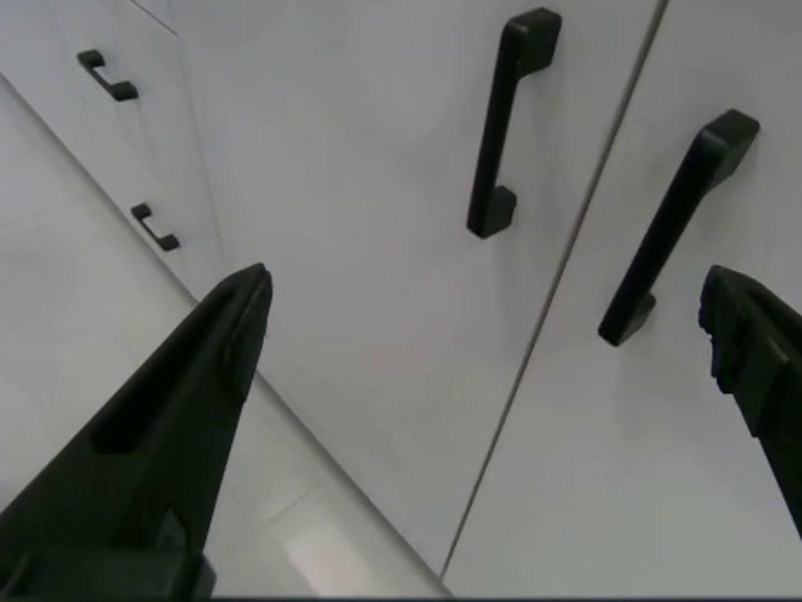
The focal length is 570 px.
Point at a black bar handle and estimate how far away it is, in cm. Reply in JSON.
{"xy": [721, 143], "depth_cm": 16.3}
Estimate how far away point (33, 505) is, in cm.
6.6
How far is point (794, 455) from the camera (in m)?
0.090
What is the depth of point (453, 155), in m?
0.279
